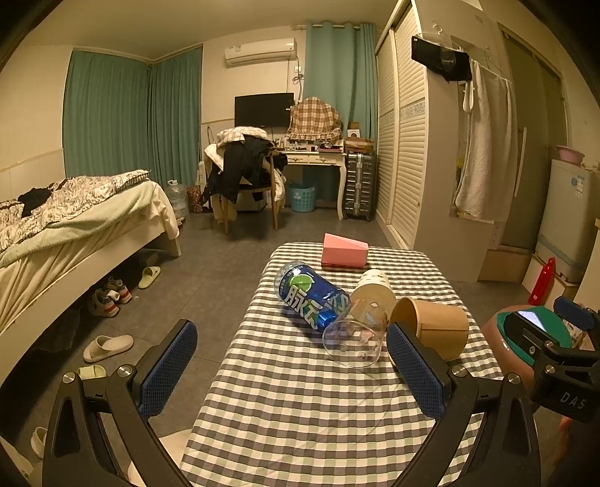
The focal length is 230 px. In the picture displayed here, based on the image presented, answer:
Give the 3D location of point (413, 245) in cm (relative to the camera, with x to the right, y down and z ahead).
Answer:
(72.0, -6.7, 122.7)

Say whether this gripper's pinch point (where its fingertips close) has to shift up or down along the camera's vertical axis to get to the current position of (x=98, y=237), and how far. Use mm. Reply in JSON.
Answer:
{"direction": "up", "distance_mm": 129}

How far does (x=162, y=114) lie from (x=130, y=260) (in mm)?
2477

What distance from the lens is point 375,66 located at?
181.6 cm

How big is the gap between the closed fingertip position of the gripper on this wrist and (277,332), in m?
0.19

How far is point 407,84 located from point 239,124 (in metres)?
1.93

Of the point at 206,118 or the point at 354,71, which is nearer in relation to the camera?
the point at 354,71

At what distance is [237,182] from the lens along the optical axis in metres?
1.53

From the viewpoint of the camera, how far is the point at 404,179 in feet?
4.97

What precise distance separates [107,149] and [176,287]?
2342mm

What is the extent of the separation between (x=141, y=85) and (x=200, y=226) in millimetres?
2482

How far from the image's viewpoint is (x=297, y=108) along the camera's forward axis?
7.169 ft

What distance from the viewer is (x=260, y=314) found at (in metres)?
0.34

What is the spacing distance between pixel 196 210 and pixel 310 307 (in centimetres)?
267.2

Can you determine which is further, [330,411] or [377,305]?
[377,305]

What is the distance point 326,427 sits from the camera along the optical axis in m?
0.18

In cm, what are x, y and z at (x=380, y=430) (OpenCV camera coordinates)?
(8.9, 17.4, 17.0)

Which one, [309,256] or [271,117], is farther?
[271,117]

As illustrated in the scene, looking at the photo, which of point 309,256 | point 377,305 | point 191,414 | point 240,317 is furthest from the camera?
point 240,317

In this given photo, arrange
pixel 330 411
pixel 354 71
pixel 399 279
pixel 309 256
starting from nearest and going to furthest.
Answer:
pixel 330 411 → pixel 399 279 → pixel 309 256 → pixel 354 71

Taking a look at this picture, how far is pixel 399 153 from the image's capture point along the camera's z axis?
1.59 metres

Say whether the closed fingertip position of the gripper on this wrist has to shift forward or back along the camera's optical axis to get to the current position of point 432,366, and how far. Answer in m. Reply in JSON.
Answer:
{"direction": "back", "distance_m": 0.064}

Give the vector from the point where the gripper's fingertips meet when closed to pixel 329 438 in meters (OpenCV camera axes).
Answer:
(0.037, 0.140, 0.038)

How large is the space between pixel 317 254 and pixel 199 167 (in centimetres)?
278.2

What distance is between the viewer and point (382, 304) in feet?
0.97

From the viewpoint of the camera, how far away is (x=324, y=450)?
0.16 m

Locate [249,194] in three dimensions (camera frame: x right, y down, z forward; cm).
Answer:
(-43.7, -65.3, 233.6)
